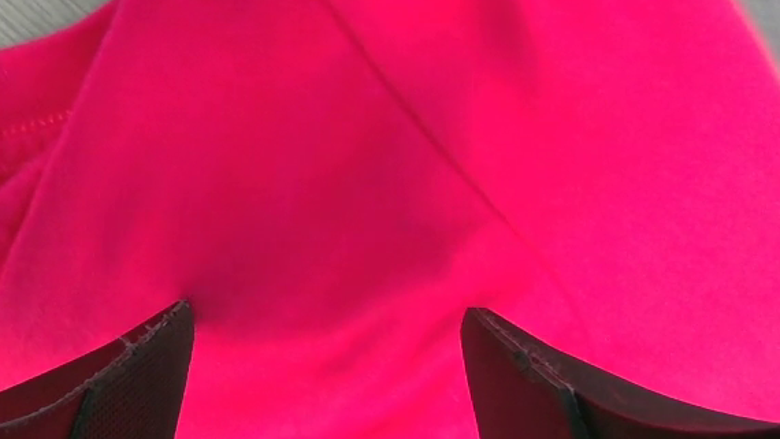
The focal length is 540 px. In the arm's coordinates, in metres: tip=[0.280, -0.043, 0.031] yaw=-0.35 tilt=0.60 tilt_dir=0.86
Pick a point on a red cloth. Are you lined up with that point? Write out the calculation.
Red cloth: pixel (344, 136)
Where the gripper would land if lowered straight down: (322, 305)
Error right in the image ≈ 0.007 m
Error up in the image ≈ 0.048 m
Image right, in the arm's axes = (cos(yaw), sin(yaw)) = (cos(-0.35), sin(-0.35)) = (0.939, -0.343)
Image up, in the arm's axes = (-sin(yaw), cos(yaw)) = (0.343, 0.939)
Move = error right × image right + error up × image up = 0.007 × (0.939, -0.343) + 0.048 × (0.343, 0.939) = (0.023, 0.043) m
Target = tip + move = (0.280, -0.043) + (0.023, 0.043) = (0.303, 0.000) m
Length of the move = √(0.023² + 0.043²) = 0.049 m
Lined up (within 0.02 m)? 0.049 ≥ 0.02, so no
